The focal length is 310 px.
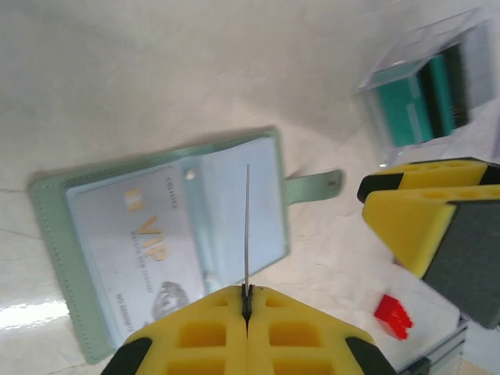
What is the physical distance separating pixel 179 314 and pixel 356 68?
27.4 cm

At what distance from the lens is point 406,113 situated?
29.2 cm

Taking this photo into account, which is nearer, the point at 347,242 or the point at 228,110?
the point at 228,110

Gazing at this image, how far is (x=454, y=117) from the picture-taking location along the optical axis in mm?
299

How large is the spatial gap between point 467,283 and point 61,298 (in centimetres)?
18.8

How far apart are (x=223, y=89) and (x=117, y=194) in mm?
93

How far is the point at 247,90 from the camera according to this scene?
0.681 ft

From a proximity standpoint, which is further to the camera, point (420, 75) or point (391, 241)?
point (420, 75)

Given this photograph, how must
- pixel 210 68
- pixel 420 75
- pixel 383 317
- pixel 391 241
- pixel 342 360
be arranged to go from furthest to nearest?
pixel 383 317 > pixel 420 75 > pixel 210 68 > pixel 391 241 > pixel 342 360

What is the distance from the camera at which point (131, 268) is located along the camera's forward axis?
166mm

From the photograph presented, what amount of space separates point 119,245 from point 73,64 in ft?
0.302

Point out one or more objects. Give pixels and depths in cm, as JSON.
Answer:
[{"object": "pale credit card", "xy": [149, 243], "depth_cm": 17.1}]

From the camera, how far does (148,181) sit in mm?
166

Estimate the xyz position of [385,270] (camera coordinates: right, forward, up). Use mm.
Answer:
(174, 376, -101)

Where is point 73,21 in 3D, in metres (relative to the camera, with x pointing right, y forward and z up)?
(-0.080, 0.142, 0.078)

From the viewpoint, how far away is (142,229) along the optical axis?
167 millimetres

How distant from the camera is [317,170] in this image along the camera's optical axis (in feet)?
0.863

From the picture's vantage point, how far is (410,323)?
1.269ft
